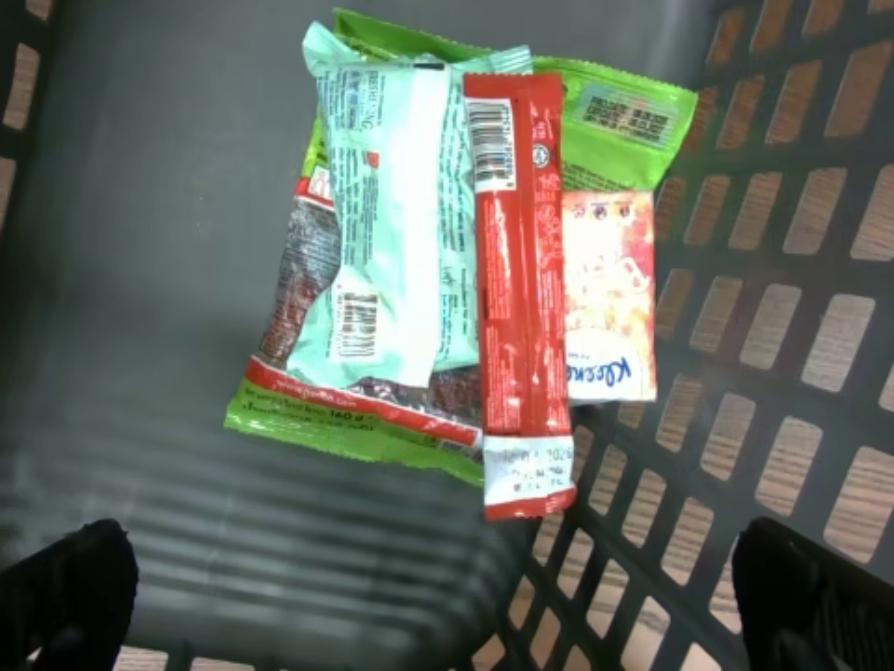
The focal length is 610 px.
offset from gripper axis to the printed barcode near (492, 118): right 2 centimeters and up 5 centimeters
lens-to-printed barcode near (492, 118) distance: 20 centimeters
